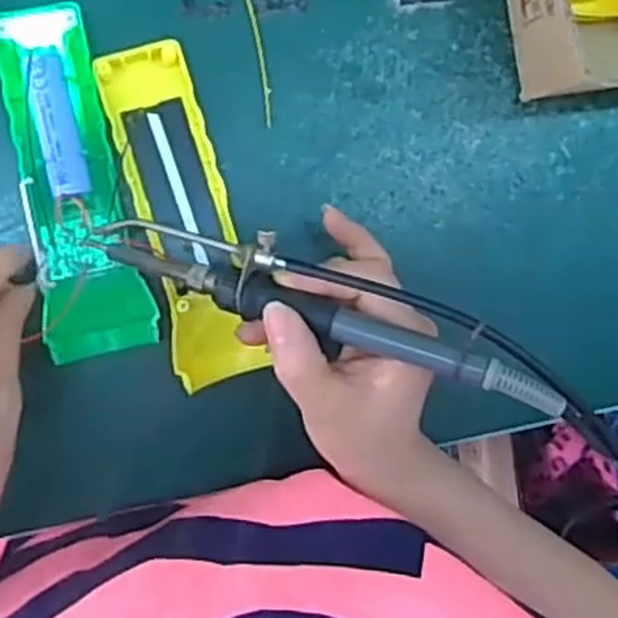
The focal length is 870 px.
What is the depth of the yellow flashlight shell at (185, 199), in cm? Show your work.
Edges: (140, 44), (229, 378)
True span: about 16.6 cm
Span in the image = sqrt((229 - 140)^2 + (378 - 44)^2) = 346 px
Distance from the camera = focal length * true span / span in the image = 870 * 16.6 / 346 = 41.7 cm
